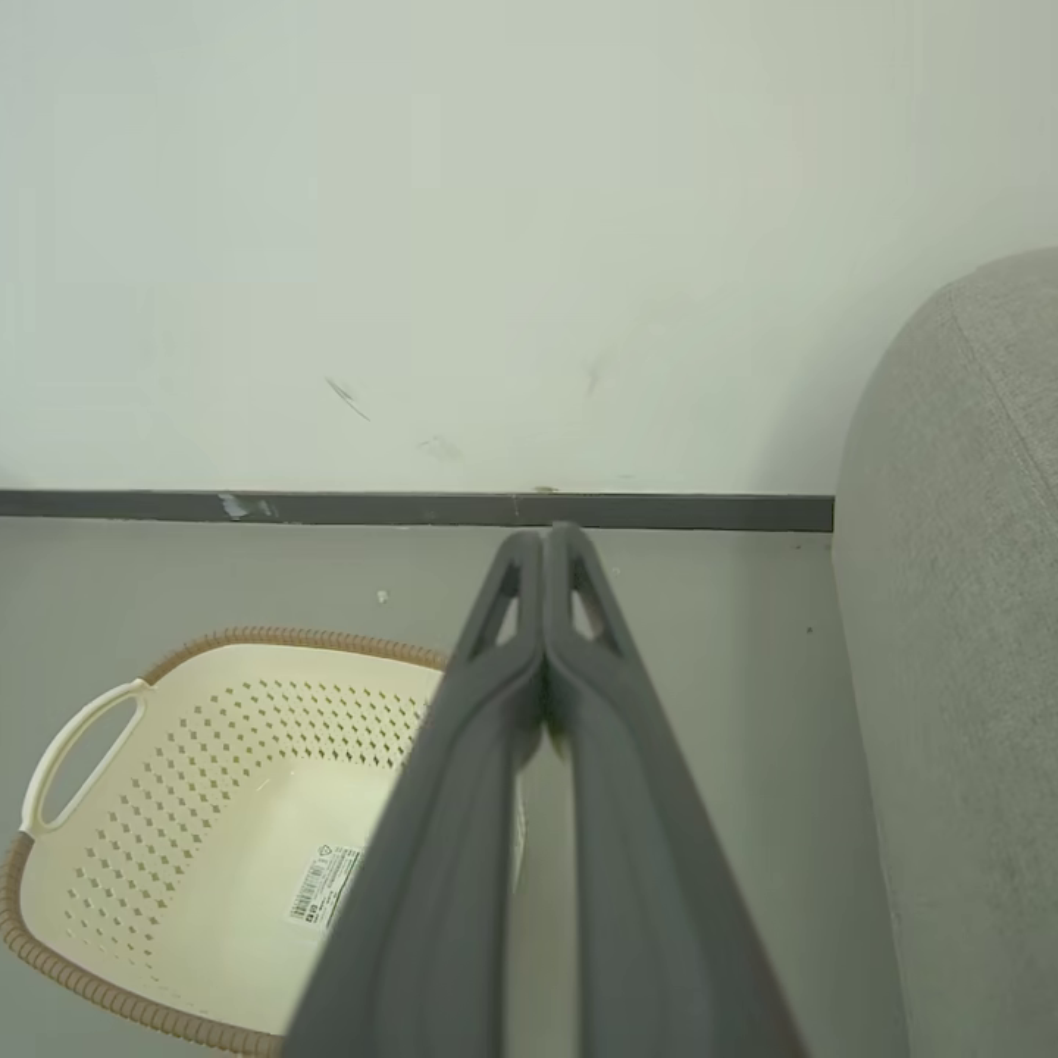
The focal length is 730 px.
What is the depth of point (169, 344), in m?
0.72
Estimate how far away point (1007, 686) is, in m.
0.25
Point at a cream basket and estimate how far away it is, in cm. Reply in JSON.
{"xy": [169, 891], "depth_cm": 51.7}
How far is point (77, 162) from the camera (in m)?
0.61
